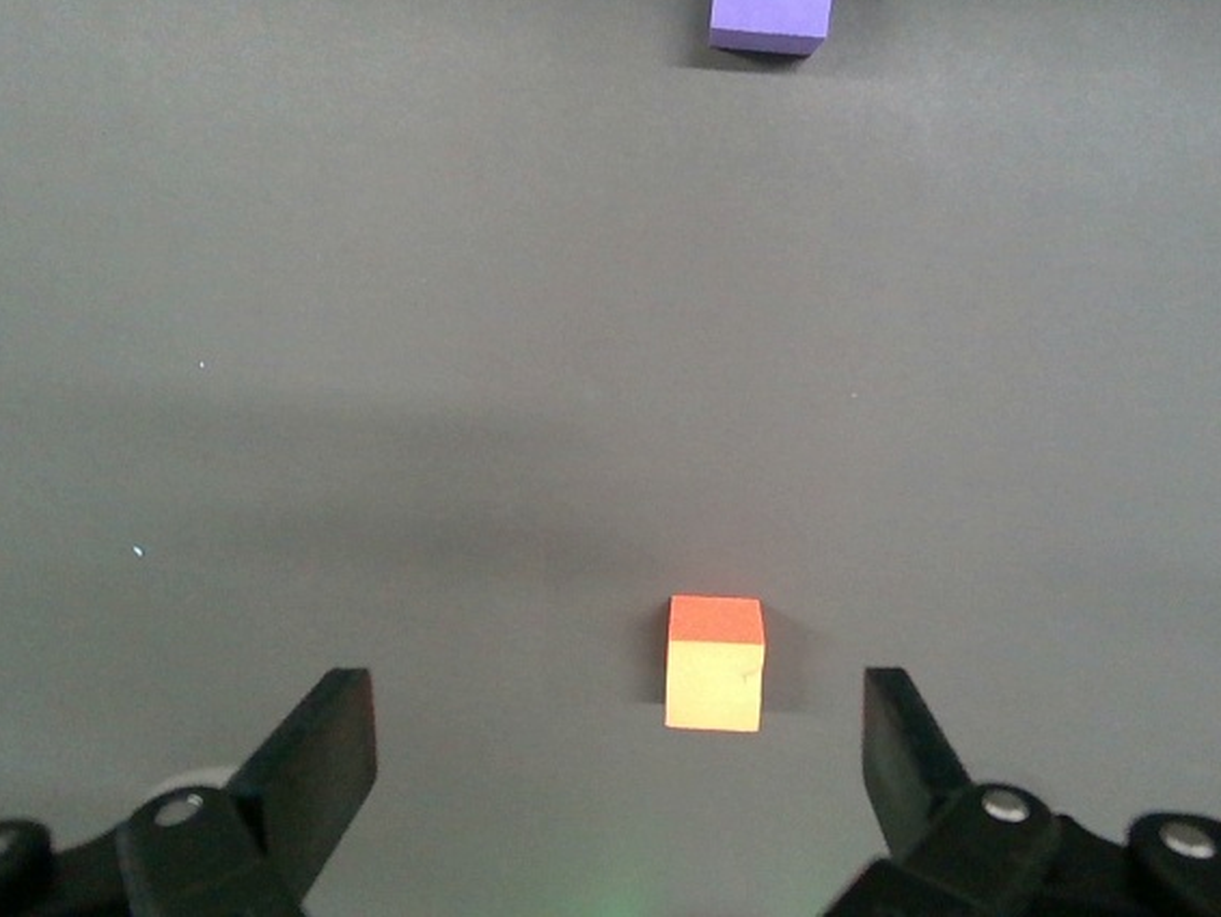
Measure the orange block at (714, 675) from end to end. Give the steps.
True span ≈ 8.5 cm
Opposite edges: (711, 729), (719, 596)
Span in pixels = √((719 - 711)² + (729 - 596)²) = 133 px
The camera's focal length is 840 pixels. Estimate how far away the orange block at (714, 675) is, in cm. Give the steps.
Depth = focal length × true span / span in pixels = 840 × 8.5 / 133 = 53.7 cm
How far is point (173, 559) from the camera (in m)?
0.589
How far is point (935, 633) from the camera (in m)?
0.569
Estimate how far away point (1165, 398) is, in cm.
52.2
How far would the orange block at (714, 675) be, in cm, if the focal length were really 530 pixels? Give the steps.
Depth = focal length × true span / span in pixels = 530 × 8.5 / 133 = 33.9 cm
